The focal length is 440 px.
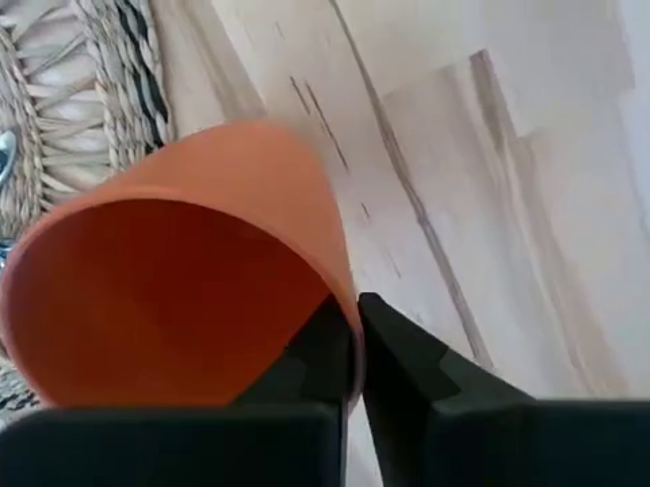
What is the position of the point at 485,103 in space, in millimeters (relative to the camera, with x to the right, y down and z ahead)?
(64, -56, 177)

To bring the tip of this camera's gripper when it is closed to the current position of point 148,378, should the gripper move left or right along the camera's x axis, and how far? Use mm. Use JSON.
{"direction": "left", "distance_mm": 55}

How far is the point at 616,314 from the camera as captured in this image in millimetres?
208

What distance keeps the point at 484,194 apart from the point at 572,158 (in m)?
0.036

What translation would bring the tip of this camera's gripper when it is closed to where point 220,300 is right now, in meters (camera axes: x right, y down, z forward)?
(-0.043, 0.001, 0.041)

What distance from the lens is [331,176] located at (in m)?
0.195

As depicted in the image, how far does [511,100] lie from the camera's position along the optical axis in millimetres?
176

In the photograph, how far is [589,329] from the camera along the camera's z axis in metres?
0.212

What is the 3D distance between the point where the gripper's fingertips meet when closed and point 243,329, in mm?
48

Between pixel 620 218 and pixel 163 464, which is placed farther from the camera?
pixel 620 218

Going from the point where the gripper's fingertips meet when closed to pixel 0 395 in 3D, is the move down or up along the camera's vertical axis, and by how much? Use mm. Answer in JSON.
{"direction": "down", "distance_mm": 76}

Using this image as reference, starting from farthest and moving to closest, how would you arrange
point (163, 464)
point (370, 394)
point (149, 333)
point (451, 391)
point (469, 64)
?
point (469, 64) > point (149, 333) > point (370, 394) > point (451, 391) > point (163, 464)

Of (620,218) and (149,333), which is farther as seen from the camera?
(620,218)

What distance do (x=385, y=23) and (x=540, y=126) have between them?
74 millimetres

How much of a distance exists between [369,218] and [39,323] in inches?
5.36

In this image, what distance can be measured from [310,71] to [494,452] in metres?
0.164

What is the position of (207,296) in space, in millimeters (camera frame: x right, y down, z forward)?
(-40, 18, 150)

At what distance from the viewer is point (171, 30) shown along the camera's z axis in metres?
0.177

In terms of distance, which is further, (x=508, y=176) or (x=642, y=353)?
(x=642, y=353)

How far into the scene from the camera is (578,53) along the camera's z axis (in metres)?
0.168

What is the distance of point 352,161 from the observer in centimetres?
19.1

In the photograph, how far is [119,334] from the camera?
12.1 cm

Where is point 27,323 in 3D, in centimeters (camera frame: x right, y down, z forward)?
(-6.6, 1.8, 9.5)

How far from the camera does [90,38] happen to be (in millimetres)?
178

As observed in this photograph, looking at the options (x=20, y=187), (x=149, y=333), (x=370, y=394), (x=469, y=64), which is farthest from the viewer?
(x=20, y=187)

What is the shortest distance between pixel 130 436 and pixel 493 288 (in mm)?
198
